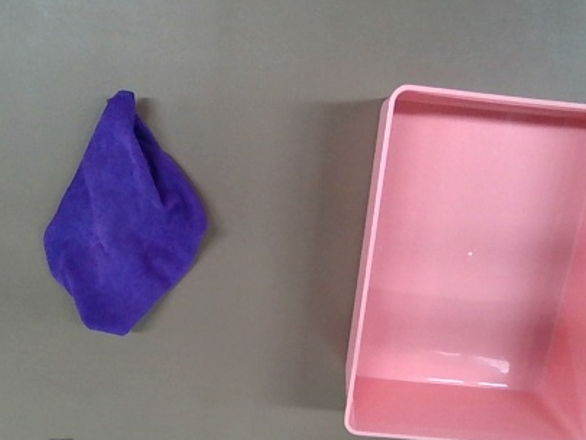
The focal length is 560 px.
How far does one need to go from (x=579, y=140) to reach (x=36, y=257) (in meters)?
0.575

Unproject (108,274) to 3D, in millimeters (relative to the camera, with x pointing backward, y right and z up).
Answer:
(-567, -190, -57)

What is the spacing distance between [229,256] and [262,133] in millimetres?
133

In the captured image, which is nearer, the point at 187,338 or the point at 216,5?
the point at 216,5

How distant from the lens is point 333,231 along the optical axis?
583 mm

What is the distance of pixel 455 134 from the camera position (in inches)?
22.12

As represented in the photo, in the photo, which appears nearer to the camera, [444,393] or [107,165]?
[107,165]

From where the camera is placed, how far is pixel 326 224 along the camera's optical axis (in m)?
0.582

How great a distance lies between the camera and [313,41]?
543 millimetres

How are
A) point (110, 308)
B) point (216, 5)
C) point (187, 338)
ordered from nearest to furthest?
point (216, 5), point (110, 308), point (187, 338)

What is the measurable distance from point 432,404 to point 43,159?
47.6 centimetres

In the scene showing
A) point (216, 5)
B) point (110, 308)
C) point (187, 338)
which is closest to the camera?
point (216, 5)

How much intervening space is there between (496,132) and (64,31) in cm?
43.3

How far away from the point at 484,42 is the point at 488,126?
79 mm

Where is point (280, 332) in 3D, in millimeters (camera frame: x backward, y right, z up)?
(-609, -15, -124)

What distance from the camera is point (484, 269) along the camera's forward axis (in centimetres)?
59.0

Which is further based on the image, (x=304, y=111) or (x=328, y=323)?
(x=328, y=323)

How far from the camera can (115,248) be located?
562 mm

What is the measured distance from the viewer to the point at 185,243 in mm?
572

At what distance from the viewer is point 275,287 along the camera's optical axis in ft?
1.961

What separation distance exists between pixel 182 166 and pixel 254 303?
164 millimetres

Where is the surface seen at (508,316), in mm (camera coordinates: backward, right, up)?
(-602, 234, -105)

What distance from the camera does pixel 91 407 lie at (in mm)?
629
